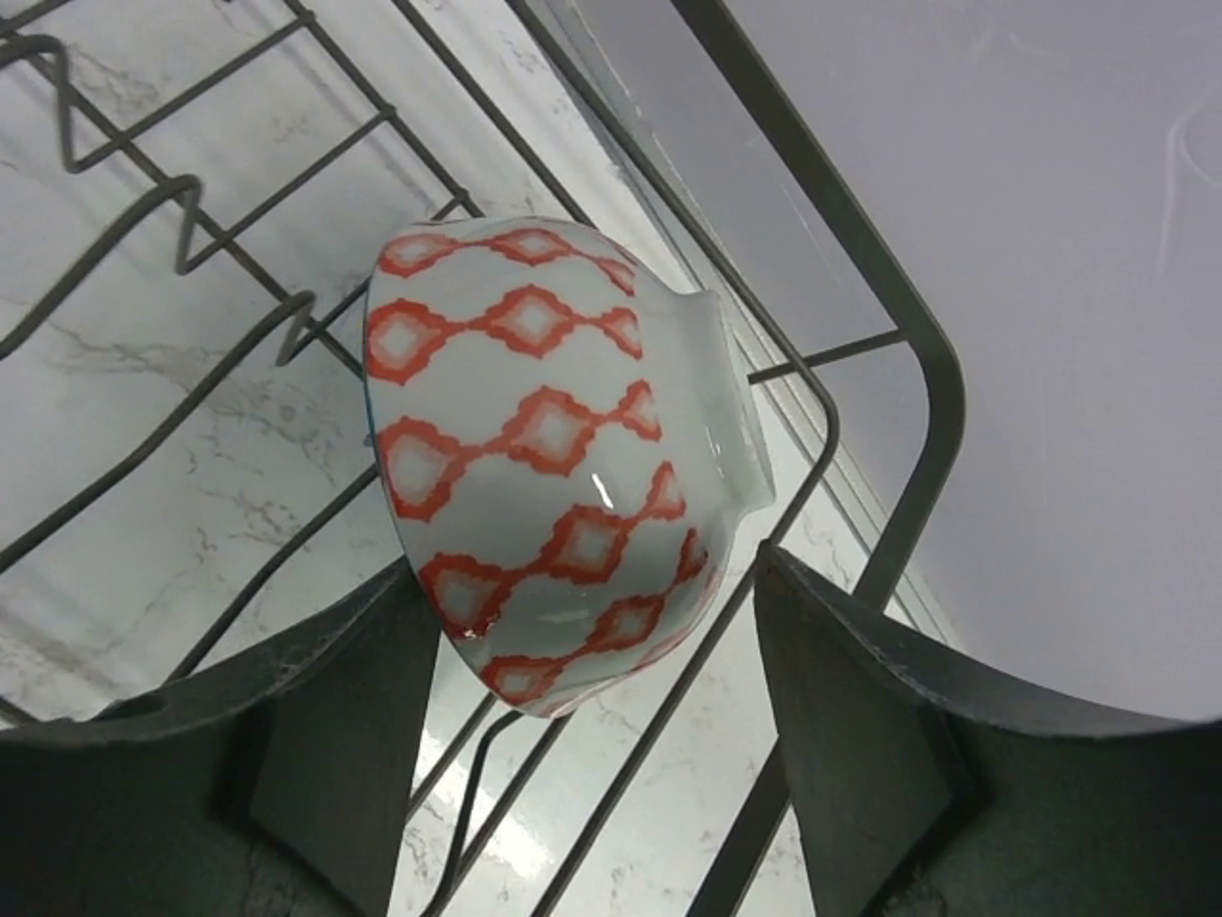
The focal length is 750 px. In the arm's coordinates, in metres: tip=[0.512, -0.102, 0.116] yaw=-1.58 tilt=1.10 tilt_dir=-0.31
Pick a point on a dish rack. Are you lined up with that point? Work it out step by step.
Dish rack: at (35, 52)
Where the gripper would land if lowered straight down: (597, 564)
Offset right in the picture ≈ -0.113 m
Offset up in the picture ≈ 0.129 m
Picture right, in the arm's axes = (cos(yaw), sin(yaw)) = (cos(-1.58), sin(-1.58)) = (-0.009, -1.000)
Picture up, in the arm's axes = (-sin(yaw), cos(yaw)) = (1.000, -0.009)
Move = offset right × picture right + offset up × picture up = -0.113 × (-0.009, -1.000) + 0.129 × (1.000, -0.009) = (0.130, 0.112) m
Target = tip + move = (0.512, -0.102) + (0.130, 0.112) = (0.642, 0.010) m
Distance to move = √(0.130² + 0.112²) = 0.172 m
Lined up (within 0.02 m)? 0.172 ≥ 0.02, so no
